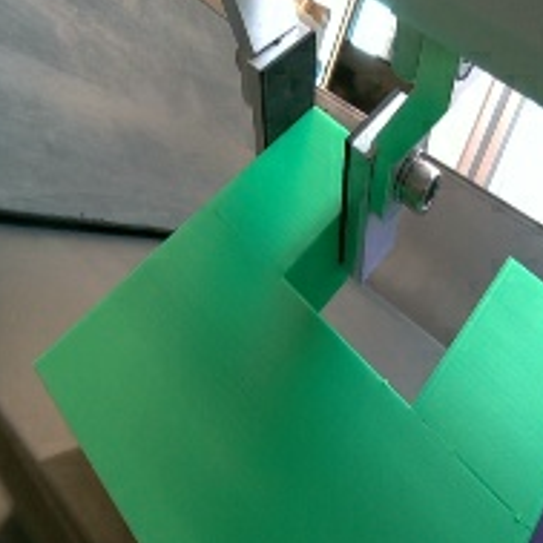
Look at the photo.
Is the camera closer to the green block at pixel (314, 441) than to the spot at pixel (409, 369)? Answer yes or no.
yes
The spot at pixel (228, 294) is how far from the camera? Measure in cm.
11.5 centimeters
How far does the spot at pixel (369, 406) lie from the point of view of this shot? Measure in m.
0.098 meters
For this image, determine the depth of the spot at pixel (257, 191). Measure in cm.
13.1 centimeters
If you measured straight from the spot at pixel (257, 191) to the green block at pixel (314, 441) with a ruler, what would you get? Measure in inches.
2.3 inches
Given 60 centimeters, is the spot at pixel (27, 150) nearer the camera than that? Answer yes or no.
yes
